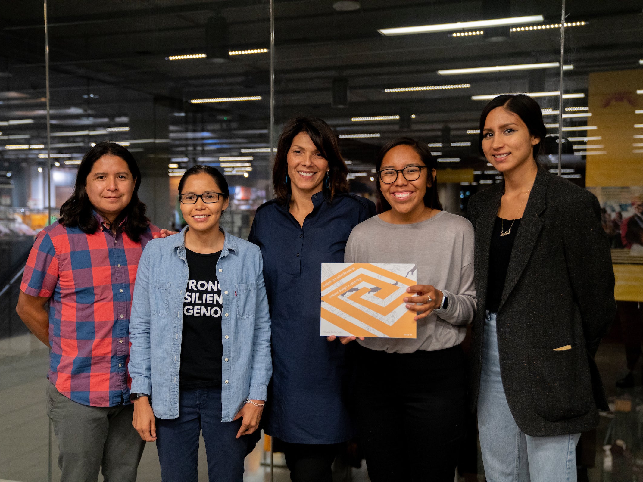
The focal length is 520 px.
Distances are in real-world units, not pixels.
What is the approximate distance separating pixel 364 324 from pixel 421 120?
1.58 metres

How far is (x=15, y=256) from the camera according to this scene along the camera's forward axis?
380 centimetres

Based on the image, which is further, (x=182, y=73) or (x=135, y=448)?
(x=182, y=73)

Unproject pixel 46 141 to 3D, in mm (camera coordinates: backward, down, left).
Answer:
(-3633, -693, 1924)

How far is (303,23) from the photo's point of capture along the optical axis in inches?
125

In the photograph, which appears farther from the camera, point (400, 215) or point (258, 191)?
point (258, 191)

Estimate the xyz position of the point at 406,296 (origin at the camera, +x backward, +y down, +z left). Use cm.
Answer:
(-182, 20, -30)

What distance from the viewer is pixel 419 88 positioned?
3.02 metres

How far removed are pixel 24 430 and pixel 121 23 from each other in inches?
112

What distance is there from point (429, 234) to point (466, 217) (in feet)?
1.05

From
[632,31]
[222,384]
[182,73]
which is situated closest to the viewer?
[222,384]

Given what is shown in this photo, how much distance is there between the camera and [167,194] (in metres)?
3.39

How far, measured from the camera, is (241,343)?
1974 millimetres

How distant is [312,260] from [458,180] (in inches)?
47.2

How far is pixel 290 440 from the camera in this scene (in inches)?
83.6

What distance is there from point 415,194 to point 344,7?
5.60 ft

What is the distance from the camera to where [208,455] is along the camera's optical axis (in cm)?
202

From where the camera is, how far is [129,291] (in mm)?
2205

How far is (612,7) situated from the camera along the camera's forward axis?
111 inches

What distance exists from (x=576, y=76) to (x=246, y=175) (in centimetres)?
197

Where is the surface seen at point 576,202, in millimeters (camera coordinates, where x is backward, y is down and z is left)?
(-1731, -128, -846)

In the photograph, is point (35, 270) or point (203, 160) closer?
point (35, 270)

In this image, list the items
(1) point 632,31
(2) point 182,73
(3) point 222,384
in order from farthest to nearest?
(2) point 182,73 → (1) point 632,31 → (3) point 222,384
